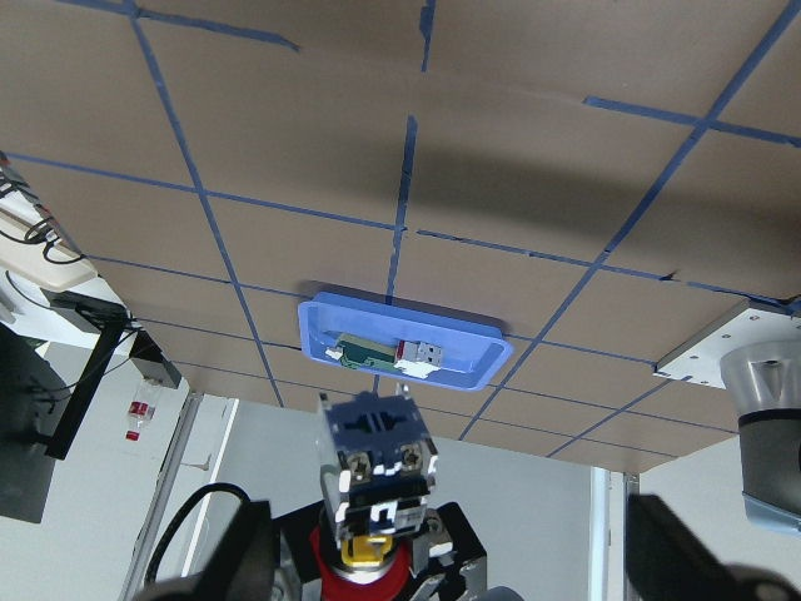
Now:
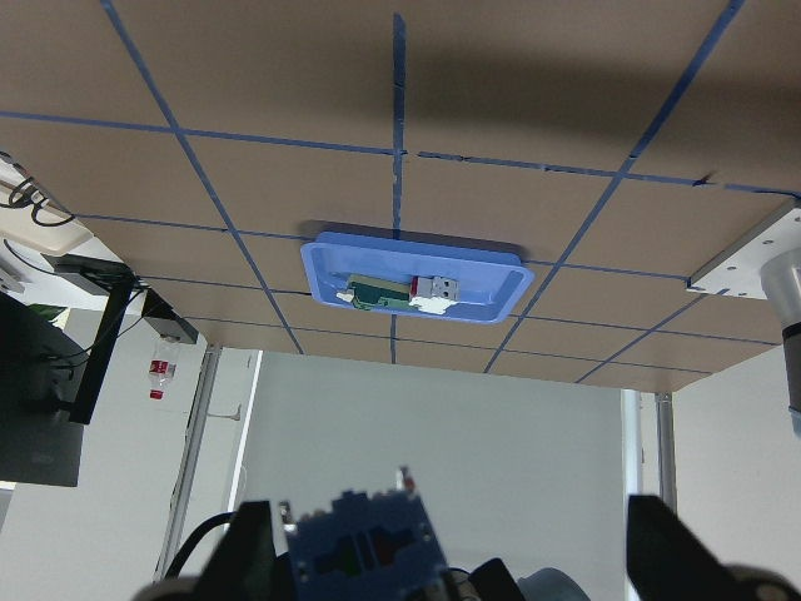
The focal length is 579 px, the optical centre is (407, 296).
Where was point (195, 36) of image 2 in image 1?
[233, 116]
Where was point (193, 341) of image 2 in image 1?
[175, 385]
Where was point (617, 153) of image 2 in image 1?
[594, 246]
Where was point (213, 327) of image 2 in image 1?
[198, 373]
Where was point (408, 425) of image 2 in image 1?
hidden
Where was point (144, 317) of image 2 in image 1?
[131, 358]
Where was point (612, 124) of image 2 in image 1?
[590, 222]
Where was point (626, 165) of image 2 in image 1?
[601, 258]
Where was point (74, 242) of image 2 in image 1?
[76, 280]
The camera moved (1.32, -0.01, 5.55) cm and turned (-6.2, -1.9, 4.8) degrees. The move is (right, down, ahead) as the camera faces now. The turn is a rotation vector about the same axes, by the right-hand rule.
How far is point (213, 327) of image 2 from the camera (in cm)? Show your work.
Same point in image 1: (198, 373)
Lens distortion: small
Corrected for the turn = (198, 373) rotated by (6.2, 1.9, -4.8) degrees = (226, 325)
Shift in x = 226 - 213 = 13 px
Pixels from centre = 226 - 407 = -181 px
Depth = (focal length × move right - pixels from centre × move ahead) / shift = (579 × 1.32 - (-181) × 5.55) / 13 = (764.28 - (-1004.55)) / 13 = 1768.83 / 13 = 136.1 cm
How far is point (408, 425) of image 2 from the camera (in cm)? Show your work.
Same point in image 1: hidden, so can't triangulate
Depth ≈ 241.2 cm
